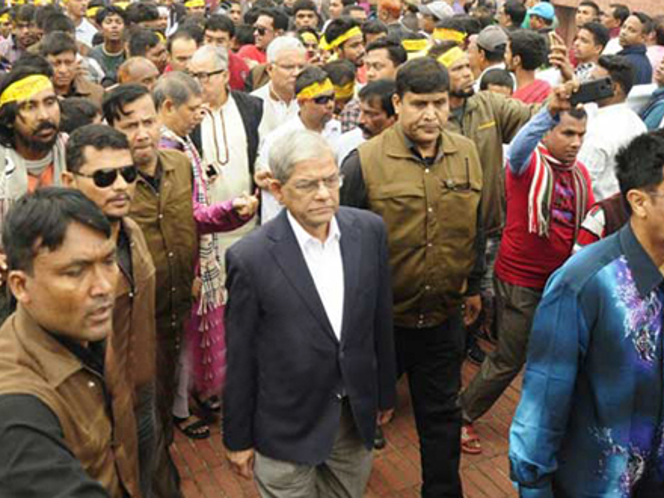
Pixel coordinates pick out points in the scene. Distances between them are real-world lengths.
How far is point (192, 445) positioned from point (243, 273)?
82.6 inches

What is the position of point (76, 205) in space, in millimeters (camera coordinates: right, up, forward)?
(-681, 115, 2041)

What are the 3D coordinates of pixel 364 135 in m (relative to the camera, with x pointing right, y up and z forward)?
(0.21, 0.73, 4.97)

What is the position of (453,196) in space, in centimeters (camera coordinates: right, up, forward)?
(58, 25, 368)

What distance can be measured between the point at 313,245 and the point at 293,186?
0.80ft

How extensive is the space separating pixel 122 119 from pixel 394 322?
5.61 ft

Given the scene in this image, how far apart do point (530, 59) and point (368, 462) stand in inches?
159

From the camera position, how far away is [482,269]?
4.13 metres

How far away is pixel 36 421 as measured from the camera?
1.69 meters

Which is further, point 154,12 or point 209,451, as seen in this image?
point 154,12

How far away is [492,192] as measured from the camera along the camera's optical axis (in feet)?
16.3

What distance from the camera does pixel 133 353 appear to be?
3137 mm

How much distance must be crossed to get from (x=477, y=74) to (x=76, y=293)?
581 centimetres

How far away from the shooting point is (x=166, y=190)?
386 cm

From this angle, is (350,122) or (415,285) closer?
(415,285)

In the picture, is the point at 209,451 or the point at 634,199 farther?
the point at 209,451

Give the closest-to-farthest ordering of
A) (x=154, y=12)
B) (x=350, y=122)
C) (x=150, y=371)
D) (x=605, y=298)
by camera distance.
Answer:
(x=605, y=298) → (x=150, y=371) → (x=350, y=122) → (x=154, y=12)

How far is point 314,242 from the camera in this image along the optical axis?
2.99 m

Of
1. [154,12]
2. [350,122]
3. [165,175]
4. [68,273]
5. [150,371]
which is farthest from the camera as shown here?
[154,12]

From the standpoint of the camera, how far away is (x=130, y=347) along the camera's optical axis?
123 inches

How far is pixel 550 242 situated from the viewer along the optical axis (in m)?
4.32

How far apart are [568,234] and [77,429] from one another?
314cm

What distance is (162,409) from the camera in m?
4.02
